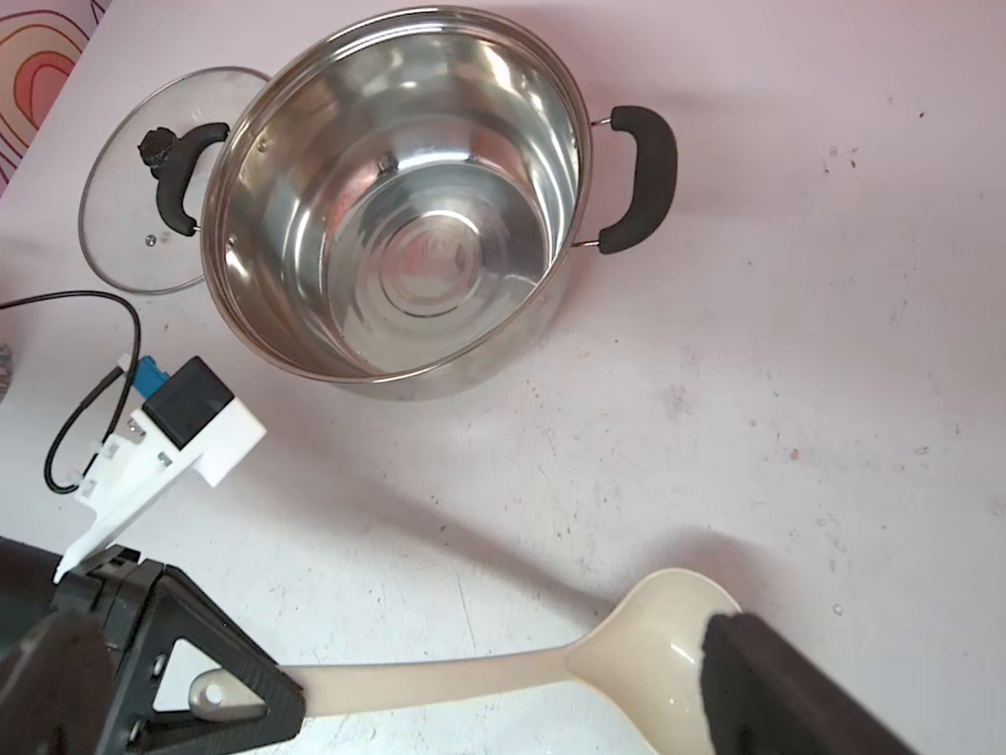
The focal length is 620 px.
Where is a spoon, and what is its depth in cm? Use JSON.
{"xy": [639, 657], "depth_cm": 33.8}
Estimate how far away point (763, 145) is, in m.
0.451
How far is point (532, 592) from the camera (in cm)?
38.7
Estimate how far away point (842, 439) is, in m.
0.367
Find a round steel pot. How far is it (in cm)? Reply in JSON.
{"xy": [404, 164], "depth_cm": 52.7}
